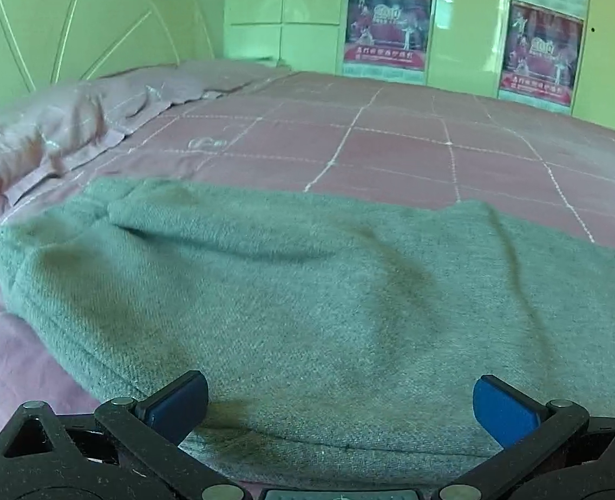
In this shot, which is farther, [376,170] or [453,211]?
[376,170]

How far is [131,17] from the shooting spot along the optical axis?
1.061 m

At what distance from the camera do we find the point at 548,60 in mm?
1560

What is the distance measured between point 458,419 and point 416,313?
7.7cm

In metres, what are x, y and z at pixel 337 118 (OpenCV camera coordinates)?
(0.048, -0.226, 0.674)

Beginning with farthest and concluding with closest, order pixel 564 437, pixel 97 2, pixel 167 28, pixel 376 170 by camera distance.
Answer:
pixel 167 28 > pixel 97 2 > pixel 376 170 > pixel 564 437

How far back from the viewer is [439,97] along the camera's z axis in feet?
3.409

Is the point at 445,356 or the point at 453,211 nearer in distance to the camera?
the point at 445,356

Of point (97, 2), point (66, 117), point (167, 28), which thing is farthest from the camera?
point (167, 28)

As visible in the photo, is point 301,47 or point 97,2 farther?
point 301,47

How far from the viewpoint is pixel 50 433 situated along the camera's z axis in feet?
0.229

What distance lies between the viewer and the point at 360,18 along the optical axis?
167.8cm

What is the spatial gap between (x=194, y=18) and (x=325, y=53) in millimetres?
651

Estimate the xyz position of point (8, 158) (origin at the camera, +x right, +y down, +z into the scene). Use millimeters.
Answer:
(-385, -125, 413)

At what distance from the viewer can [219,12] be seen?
5.578 ft

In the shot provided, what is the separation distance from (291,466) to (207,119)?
626 millimetres

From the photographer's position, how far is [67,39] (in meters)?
0.832

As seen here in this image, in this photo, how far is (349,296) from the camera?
230 millimetres

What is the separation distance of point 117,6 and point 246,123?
2.631 feet

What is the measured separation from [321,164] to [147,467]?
443 mm

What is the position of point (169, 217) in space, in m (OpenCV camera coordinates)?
(-0.090, -0.022, 0.256)

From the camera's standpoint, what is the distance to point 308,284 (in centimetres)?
23.9

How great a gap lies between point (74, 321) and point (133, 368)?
4.3 cm
